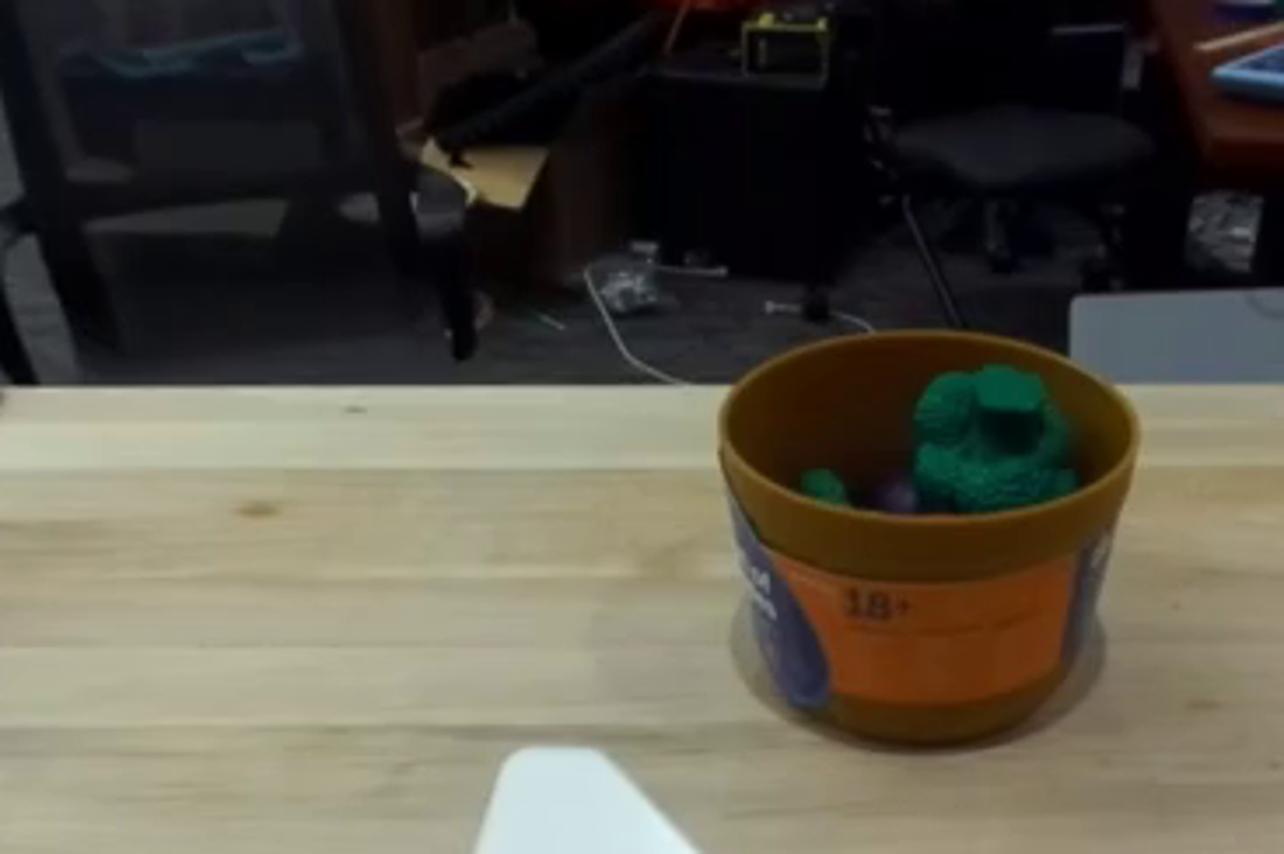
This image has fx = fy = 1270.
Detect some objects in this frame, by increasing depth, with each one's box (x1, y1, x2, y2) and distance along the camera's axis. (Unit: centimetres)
brown plastic tub: [721, 332, 1137, 746], 40.1 cm
green toy: [913, 364, 1078, 514], 43.7 cm
cardboard box: [420, 77, 644, 287], 307.4 cm

